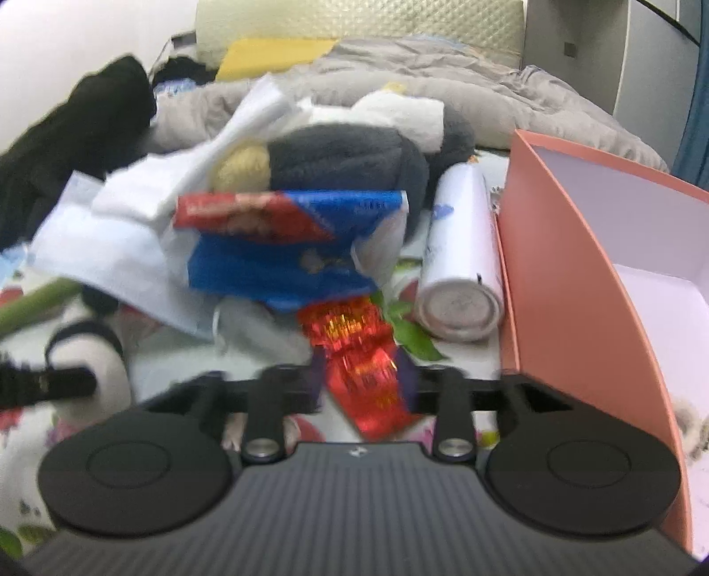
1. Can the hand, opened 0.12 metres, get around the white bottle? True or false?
true
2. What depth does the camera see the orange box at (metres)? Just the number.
0.103
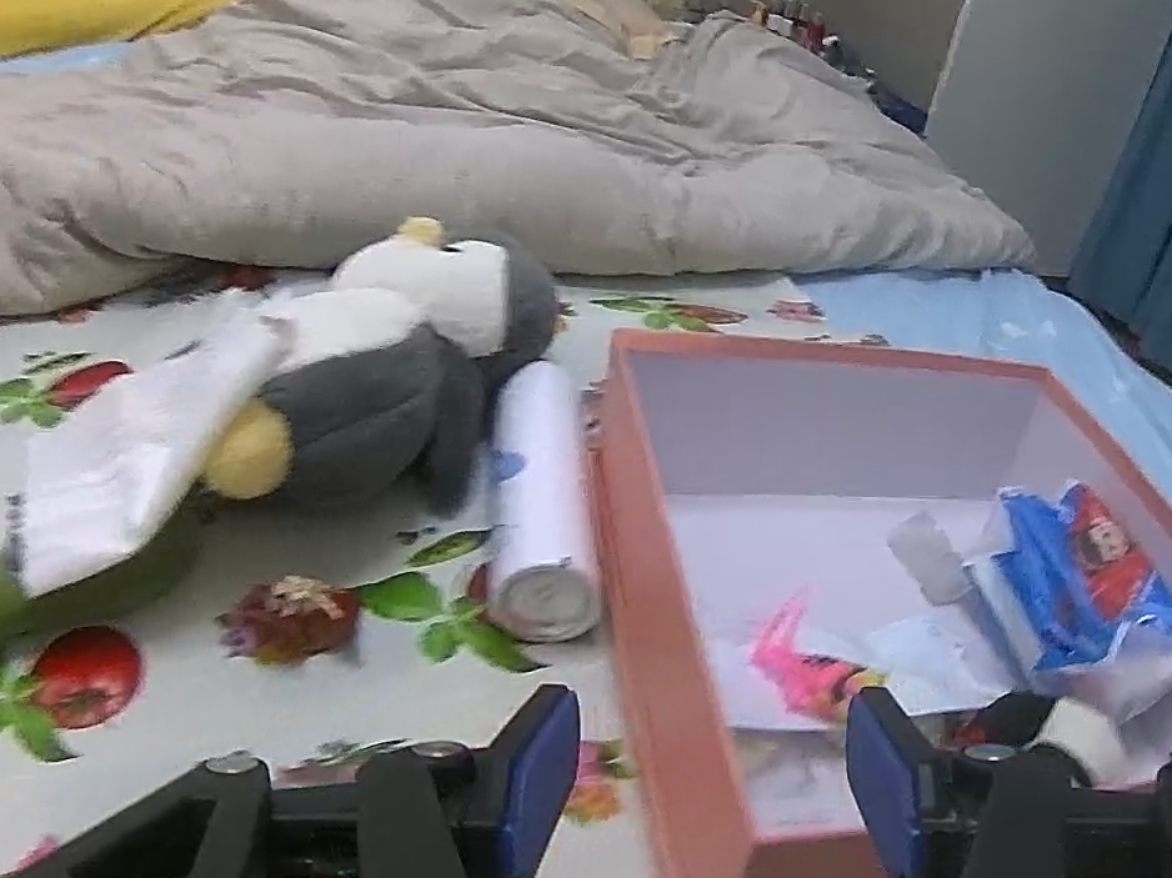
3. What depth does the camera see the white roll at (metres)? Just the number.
0.492
